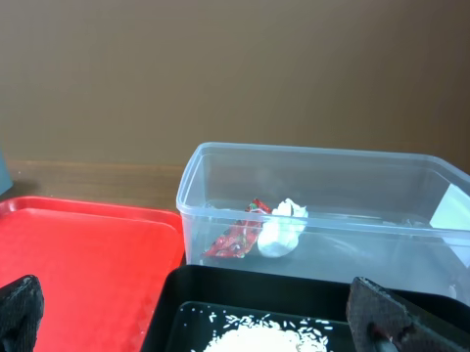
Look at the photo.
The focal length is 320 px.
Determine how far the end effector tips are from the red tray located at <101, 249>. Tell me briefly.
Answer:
It's 33.1 centimetres.
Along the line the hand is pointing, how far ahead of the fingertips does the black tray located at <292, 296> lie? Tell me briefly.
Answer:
Something like 15.6 centimetres.
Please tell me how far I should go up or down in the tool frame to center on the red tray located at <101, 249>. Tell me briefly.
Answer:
Go 17.9 centimetres down.
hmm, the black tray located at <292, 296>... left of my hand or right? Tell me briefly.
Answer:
Right, as far as I can tell.
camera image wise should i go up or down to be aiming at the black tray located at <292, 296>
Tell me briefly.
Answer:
Down, in the camera frame.
